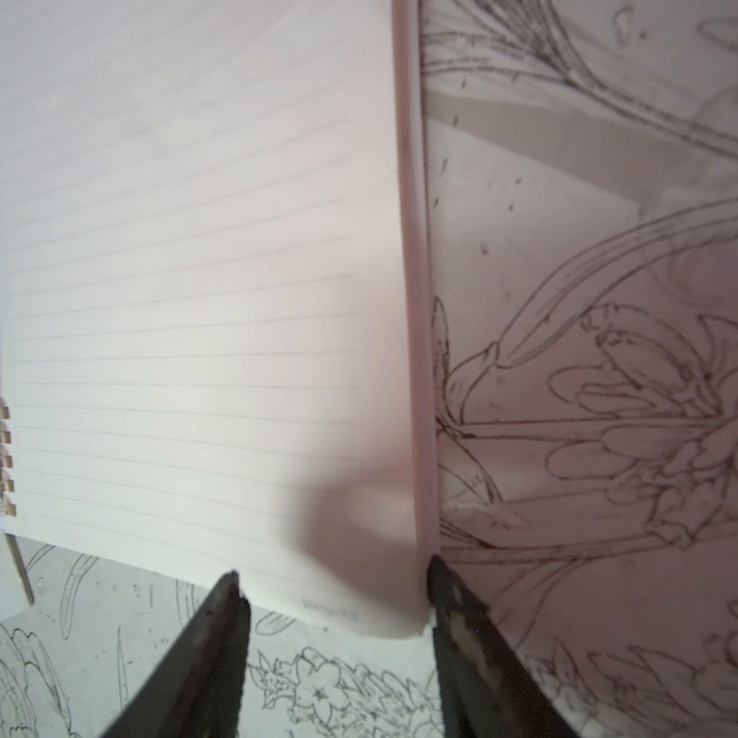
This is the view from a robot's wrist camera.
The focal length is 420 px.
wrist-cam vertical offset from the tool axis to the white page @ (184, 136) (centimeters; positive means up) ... 8.9
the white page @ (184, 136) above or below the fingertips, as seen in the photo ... above
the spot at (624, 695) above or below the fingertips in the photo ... below
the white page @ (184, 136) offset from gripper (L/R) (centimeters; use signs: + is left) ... 4.2
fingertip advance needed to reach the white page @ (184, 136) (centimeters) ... 6.2
